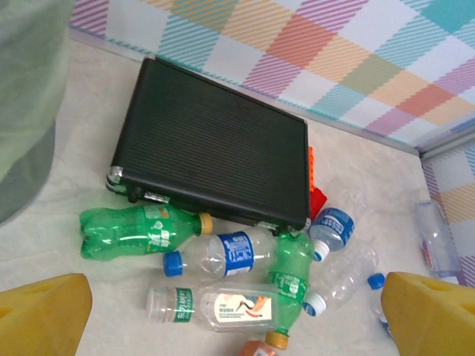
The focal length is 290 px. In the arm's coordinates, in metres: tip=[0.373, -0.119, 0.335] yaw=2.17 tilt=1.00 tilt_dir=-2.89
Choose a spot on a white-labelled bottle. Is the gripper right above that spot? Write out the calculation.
White-labelled bottle: pixel (223, 307)
Spot straight below the gripper: (109, 313)
Gap right in the image ≈ 0.119 m
Gap up in the image ≈ 0.007 m
Image right, in the arm's axes = (cos(yaw), sin(yaw)) = (cos(2.17), sin(2.17)) = (-0.564, 0.826)
Image up, in the arm's axes = (-sin(yaw), cos(yaw)) = (-0.826, -0.564)
Move = gap right × image right + gap up × image up = 0.119 × (-0.564, 0.826) + 0.007 × (-0.826, -0.564) = (-0.073, 0.094) m
Goal = tip + move = (0.373, -0.119) + (-0.073, 0.094) = (0.300, -0.025) m
Distance to move = √((-0.073)² + 0.094²) = 0.119 m
Lined up (within 0.02 m)? 0.119 ≥ 0.02, so no
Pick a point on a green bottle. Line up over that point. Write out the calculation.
Green bottle: pixel (127, 233)
Spot straight below the gripper: (109, 313)
Gap right in the image ≈ -0.002 m
Gap up in the image ≈ 0.082 m
Image right, in the arm's axes = (cos(yaw), sin(yaw)) = (cos(2.17), sin(2.17)) = (-0.564, 0.826)
Image up, in the arm's axes = (-sin(yaw), cos(yaw)) = (-0.826, -0.564)
Move = gap right × image right + gap up × image up = -0.002 × (-0.564, 0.826) + 0.082 × (-0.826, -0.564) = (-0.067, -0.048) m
Goal = tip + move = (0.373, -0.119) + (-0.067, -0.048) = (0.306, -0.167) m
Distance to move = √((-0.067)² + (-0.048)²) = 0.082 m
Lined up before the move (within 0.02 m)? 0.082 ≥ 0.02, so no
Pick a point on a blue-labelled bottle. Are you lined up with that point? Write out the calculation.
Blue-labelled bottle: pixel (223, 256)
Spot straight below the gripper: (109, 313)
Gap right in the image ≈ 0.119 m
Gap up in the image ≈ 0.068 m
Image right, in the arm's axes = (cos(yaw), sin(yaw)) = (cos(2.17), sin(2.17)) = (-0.564, 0.826)
Image up, in the arm's axes = (-sin(yaw), cos(yaw)) = (-0.826, -0.564)
Move = gap right × image right + gap up × image up = 0.119 × (-0.564, 0.826) + 0.068 × (-0.826, -0.564) = (-0.123, 0.060) m
Goal = tip + move = (0.373, -0.119) + (-0.123, 0.060) = (0.250, -0.059) m
Distance to move = √((-0.123)² + 0.060²) = 0.137 m
Lined up (within 0.02 m)? 0.137 ≥ 0.02, so no
